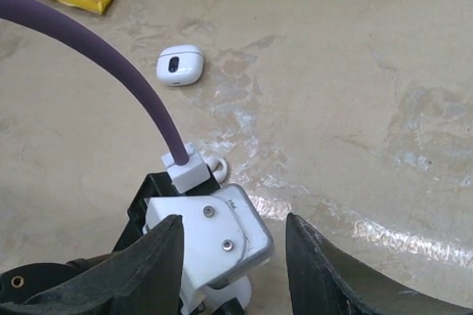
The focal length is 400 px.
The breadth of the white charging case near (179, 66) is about 52 mm.
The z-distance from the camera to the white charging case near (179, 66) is 429 mm.
